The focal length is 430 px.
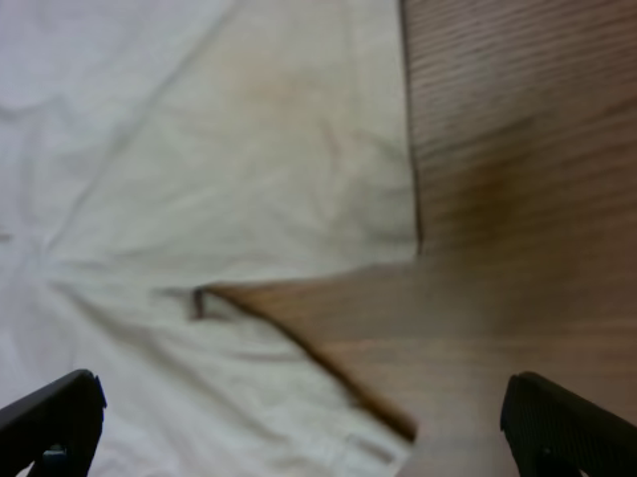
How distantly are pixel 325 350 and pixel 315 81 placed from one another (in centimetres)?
18.1

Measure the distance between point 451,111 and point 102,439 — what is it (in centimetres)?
41.2

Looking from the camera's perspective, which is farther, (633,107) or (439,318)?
(439,318)

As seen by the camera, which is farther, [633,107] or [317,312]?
[317,312]

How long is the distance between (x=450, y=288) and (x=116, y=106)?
0.267 m

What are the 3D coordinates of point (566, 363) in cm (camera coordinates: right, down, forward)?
(14.7, 7.4, 26.0)

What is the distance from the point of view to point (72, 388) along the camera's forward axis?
0.268 ft

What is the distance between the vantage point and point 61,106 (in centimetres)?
32.5

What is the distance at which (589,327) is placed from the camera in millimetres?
251

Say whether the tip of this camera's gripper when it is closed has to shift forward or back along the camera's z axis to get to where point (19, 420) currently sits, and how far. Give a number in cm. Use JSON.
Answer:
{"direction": "back", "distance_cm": 2.8}

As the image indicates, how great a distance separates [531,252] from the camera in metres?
0.251

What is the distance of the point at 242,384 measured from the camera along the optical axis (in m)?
0.336

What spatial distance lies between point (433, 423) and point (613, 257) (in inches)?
6.00

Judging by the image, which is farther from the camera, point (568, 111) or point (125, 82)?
point (125, 82)

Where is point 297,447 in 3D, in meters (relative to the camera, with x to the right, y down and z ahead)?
(-0.016, 0.162, 0.332)

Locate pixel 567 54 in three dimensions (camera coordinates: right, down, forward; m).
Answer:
(0.127, -0.094, 0.223)

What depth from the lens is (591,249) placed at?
0.241m

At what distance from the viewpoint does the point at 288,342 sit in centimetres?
31.4

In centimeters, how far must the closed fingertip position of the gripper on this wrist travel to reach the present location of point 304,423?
25.4

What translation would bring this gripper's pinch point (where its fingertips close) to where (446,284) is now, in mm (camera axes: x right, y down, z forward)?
(83, -6, 175)

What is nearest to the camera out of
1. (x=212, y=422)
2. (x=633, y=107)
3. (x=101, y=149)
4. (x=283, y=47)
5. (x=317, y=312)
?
(x=633, y=107)

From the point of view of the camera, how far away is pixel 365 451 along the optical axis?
315 millimetres

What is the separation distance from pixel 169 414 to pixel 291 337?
5.68 inches

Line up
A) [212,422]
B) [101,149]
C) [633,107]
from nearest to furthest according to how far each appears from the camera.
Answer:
1. [633,107]
2. [101,149]
3. [212,422]

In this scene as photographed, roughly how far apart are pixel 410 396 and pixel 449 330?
0.186ft

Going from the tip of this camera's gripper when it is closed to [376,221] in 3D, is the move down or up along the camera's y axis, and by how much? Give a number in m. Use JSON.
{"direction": "up", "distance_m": 0.045}

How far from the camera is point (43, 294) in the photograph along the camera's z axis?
0.381m
